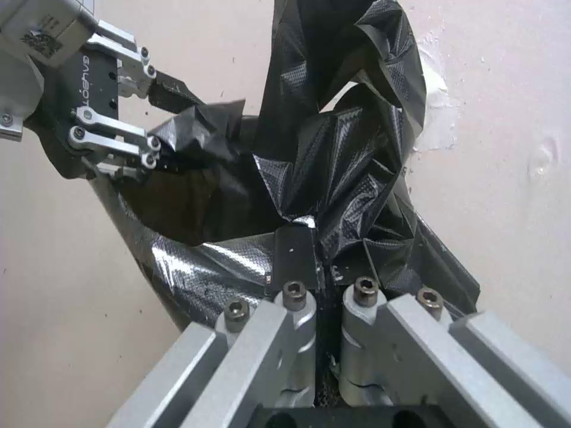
1. Is point (347,186) less than 7 centimetres from the camera? Write 1 for yes and 0 for no.
0
2. How far off is point (105,374) from whoever took this picture?
Approx. 46.3 centimetres
3. Tell me how far into the scene point (68,404) sits, measured from the camera.
Approx. 48.4 centimetres
4. Estimate how far point (68,404) lies from point (138,364) in the physical scene.
Approx. 16.0 centimetres
5. Tell me the distance from the viewpoint to point (138,364).
Approx. 44.5 centimetres
6. From the camera's point of view, is point (84,378) more than 30 centimetres away? Write 1 for yes and 0 for no.
1
7. Is point (35,397) less than 20 centimetres from the camera? Write 1 for yes and 0 for no.
0
8. please estimate depth for point (50,173)
Approx. 52.1 centimetres
